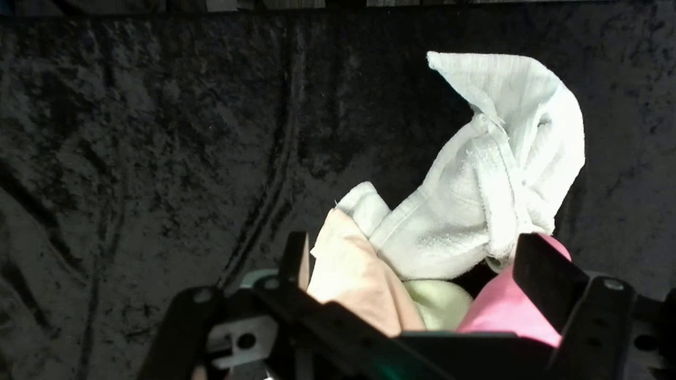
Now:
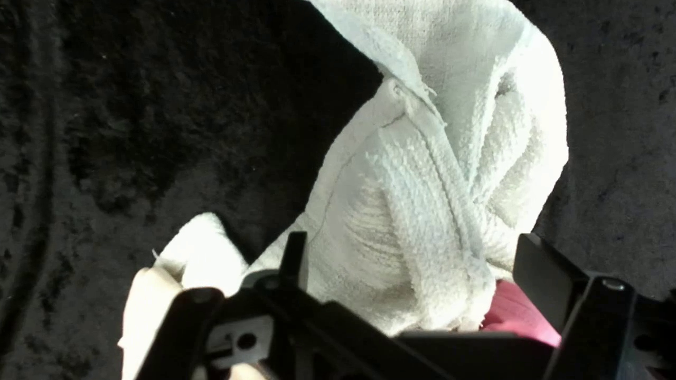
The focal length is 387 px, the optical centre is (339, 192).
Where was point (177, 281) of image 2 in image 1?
[351, 217]
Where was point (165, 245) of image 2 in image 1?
[341, 198]
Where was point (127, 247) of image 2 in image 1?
[320, 198]
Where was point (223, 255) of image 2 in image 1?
[376, 204]
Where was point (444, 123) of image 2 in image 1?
[508, 138]
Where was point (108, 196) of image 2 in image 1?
[315, 169]
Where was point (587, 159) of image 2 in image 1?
[599, 166]
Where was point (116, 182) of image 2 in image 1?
[320, 161]
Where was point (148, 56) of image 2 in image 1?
[345, 95]
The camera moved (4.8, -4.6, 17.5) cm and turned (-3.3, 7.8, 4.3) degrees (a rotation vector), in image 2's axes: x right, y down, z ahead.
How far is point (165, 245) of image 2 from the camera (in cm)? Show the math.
Same point in image 1: (341, 198)
Lens distortion: small
With the camera's turn undone = (341, 198) rotated by (3.3, -7.8, -4.3) degrees = (288, 177)
Disparity in x = 288 − 165 = 123 px
Pixels from centre = 288 − 339 = -51 px
Depth = (focal length × move right − pixels from centre × move ahead) ÷ disparity = (387 × 4.8 − (-51) × 17.5) ÷ 123 = (1857.6 − (-892.5)) ÷ 123 = 2750.1 ÷ 123 = 22.4 cm
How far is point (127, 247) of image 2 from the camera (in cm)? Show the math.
Same point in image 1: (320, 198)
Lens distortion: small
With the camera's turn undone = (320, 198) rotated by (3.3, -7.8, -4.3) degrees = (266, 179)
Disparity in x = 266 − 127 = 139 px
Pixels from centre = 266 − 339 = -73 px
Depth = (focal length × move right − pixels from centre × move ahead) ÷ disparity = (387 × 4.8 − (-73) × 17.5) ÷ 139 = (1857.6 − (-1277.5)) ÷ 139 = 3135.1 ÷ 139 = 22.6 cm
